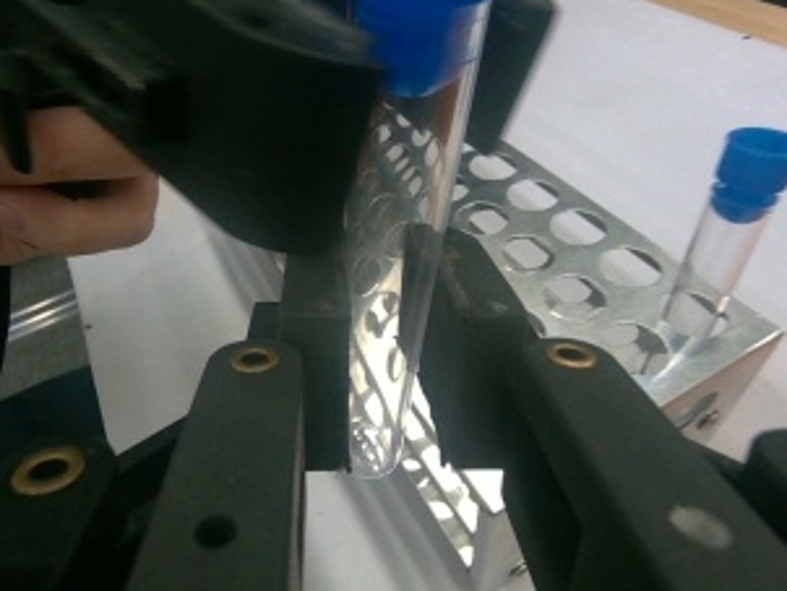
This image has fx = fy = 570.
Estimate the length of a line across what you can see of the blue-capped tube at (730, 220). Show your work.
Physical span ≈ 5.9 cm
Endpoints: (675, 335), (773, 131)
Apparent span = √((773 − 675)² + (335 − 131)²) = 226 px
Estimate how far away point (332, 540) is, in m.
0.205
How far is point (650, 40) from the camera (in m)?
0.424
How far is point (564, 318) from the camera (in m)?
0.170
